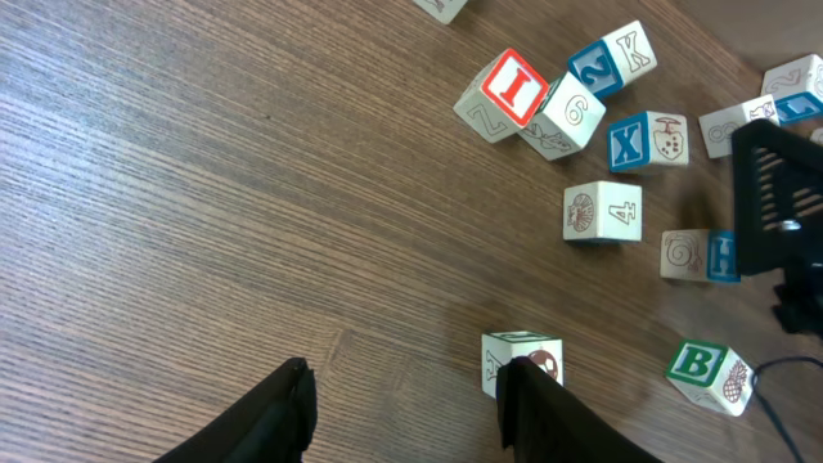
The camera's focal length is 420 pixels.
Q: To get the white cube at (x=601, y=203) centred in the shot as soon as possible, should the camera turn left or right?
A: right
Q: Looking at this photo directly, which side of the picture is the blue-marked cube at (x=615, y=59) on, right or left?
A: right
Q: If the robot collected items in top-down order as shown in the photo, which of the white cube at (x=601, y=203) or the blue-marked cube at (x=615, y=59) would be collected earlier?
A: the blue-marked cube
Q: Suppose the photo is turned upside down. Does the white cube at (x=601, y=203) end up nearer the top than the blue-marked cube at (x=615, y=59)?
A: yes
